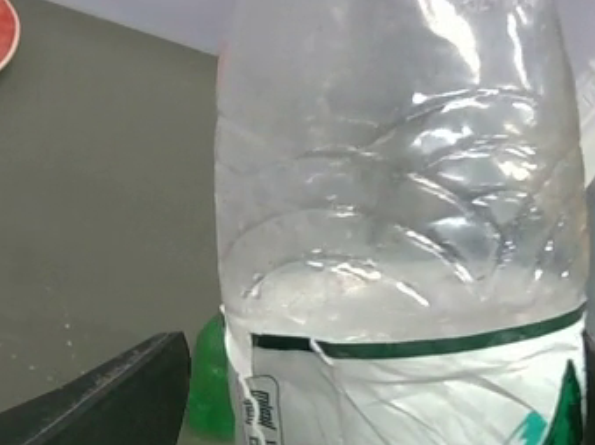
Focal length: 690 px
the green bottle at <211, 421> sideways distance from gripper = 110 mm left
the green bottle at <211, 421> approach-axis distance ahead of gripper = 138 mm
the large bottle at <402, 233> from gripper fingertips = 62 mm
